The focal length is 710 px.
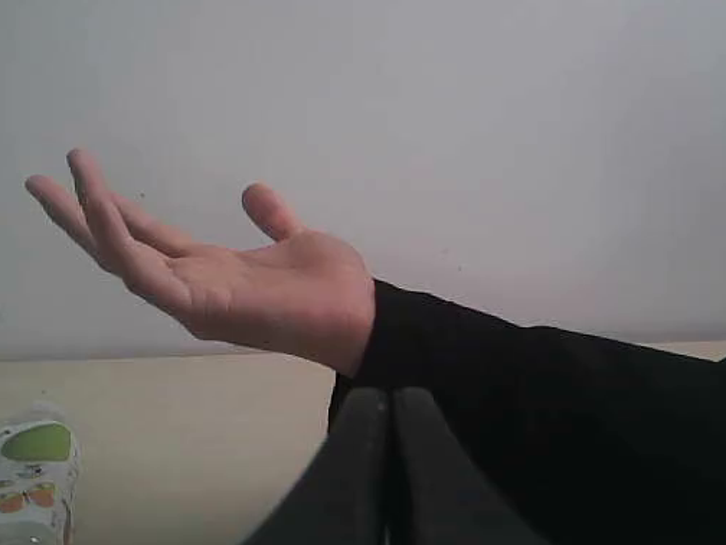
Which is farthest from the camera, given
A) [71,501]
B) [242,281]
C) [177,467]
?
[177,467]

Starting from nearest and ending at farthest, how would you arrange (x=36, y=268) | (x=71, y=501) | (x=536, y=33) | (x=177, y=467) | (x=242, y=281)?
(x=242, y=281)
(x=71, y=501)
(x=177, y=467)
(x=536, y=33)
(x=36, y=268)

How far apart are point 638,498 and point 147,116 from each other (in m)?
0.514

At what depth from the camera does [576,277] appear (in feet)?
2.255

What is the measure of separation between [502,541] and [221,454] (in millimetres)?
502

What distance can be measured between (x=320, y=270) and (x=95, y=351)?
47.5cm

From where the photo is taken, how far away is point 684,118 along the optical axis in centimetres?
62.9

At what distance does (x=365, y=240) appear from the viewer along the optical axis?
674mm

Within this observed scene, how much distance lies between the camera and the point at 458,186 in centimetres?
65.3

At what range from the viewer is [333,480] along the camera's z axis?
3.42 inches

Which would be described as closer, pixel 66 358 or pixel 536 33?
pixel 536 33

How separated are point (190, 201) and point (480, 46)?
0.296m

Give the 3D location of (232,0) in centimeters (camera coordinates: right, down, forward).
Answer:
(-10.9, -22.8, 59.3)

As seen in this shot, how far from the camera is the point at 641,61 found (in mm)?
609

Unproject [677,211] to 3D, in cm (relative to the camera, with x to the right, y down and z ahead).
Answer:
(29.6, -5.8, 66.1)

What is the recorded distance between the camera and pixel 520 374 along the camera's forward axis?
302 millimetres

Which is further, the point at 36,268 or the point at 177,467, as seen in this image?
the point at 36,268

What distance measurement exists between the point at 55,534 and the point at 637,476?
1.007 ft

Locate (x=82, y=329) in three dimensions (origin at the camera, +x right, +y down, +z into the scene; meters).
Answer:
(-0.274, 0.055, 0.713)

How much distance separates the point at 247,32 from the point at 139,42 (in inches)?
3.63

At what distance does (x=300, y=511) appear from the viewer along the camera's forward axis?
80 millimetres

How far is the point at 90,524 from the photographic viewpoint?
0.484 m
